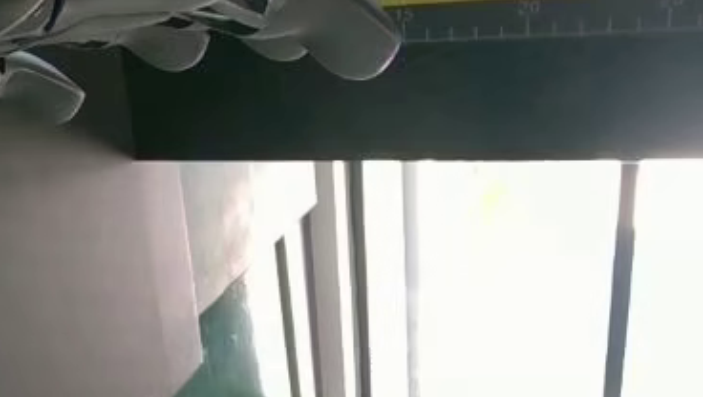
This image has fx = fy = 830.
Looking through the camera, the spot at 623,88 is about 351 mm away.
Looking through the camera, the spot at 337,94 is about 384 mm away.
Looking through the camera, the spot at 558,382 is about 3026 mm away.
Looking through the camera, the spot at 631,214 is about 2856 mm away.
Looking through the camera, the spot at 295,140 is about 397 mm away.
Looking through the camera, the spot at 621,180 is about 2861 mm away.
